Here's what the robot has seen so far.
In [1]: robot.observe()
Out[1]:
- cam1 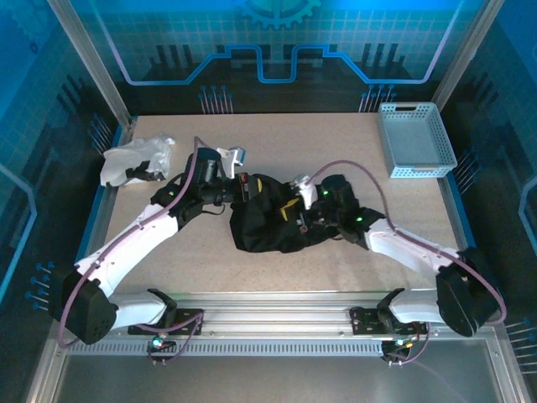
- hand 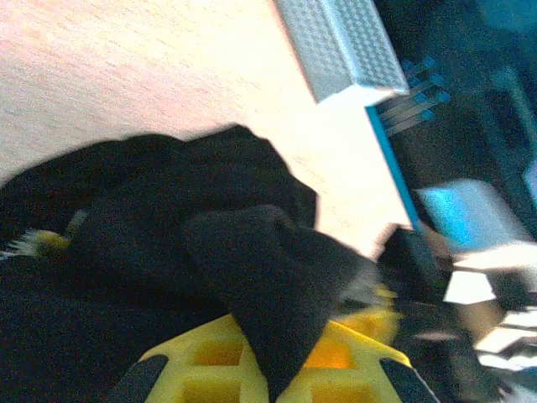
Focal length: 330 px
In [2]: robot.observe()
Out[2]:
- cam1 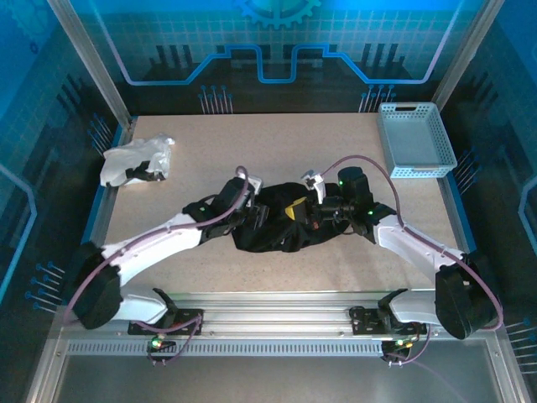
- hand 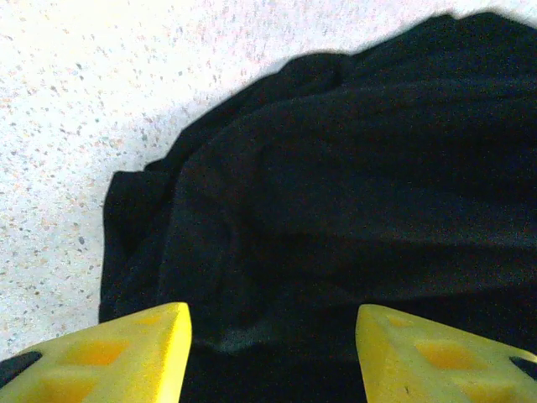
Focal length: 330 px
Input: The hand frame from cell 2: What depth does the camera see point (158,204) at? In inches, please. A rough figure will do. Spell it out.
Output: Eight inches
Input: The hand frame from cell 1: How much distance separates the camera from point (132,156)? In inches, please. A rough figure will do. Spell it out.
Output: Eleven inches
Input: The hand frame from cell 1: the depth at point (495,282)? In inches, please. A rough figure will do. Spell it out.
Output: Five inches
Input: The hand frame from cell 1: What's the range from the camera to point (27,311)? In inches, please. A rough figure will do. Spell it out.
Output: Eight inches
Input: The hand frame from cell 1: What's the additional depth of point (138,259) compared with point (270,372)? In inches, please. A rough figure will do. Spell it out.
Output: Six inches
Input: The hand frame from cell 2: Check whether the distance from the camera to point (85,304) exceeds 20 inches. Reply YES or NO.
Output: NO
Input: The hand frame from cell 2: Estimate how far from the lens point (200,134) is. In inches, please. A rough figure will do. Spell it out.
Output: Nine inches
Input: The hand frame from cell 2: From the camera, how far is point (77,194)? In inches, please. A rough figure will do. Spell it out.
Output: Nine inches
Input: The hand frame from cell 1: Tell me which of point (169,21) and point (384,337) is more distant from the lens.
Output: Point (169,21)
